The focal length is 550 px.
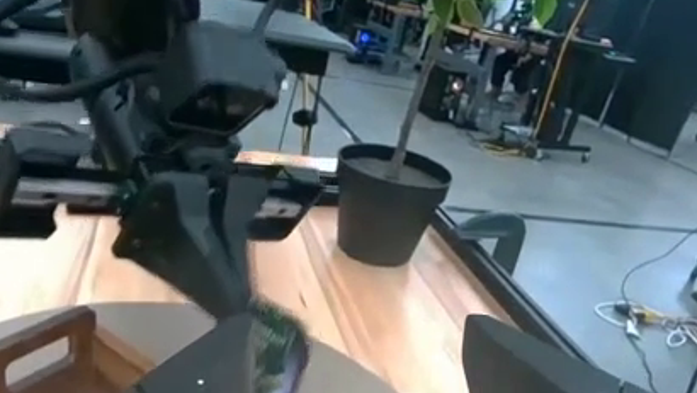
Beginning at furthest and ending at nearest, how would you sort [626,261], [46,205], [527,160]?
1. [527,160]
2. [626,261]
3. [46,205]

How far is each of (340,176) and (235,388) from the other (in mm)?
477

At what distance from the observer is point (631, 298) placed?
250.8 cm

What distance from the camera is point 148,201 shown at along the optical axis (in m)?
0.25

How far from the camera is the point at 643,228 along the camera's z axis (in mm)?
3419

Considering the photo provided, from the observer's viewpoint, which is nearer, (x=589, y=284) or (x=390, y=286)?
(x=390, y=286)

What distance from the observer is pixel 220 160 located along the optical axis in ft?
0.96

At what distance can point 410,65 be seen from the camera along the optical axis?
222.60 inches

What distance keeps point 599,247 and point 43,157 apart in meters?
3.14

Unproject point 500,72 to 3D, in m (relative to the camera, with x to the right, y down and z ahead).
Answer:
(1.315, -1.069, 4.998)

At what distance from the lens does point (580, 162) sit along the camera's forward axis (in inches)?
182.13

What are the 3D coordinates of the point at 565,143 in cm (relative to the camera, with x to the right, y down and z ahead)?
(173.3, -41.4, 459.0)

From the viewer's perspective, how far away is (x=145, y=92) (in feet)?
0.92

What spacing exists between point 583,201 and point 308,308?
358.1 centimetres

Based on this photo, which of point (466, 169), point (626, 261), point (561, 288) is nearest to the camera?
point (561, 288)

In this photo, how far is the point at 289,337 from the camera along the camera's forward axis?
0.726 feet

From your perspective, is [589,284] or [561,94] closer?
[589,284]

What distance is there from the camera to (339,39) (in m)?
1.06

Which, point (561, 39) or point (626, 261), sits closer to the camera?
point (626, 261)

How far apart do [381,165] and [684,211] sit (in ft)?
13.16

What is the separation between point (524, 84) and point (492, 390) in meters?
5.02

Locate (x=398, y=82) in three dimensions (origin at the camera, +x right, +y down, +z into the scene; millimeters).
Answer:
(471, -1082, 5453)

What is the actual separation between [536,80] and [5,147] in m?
4.76
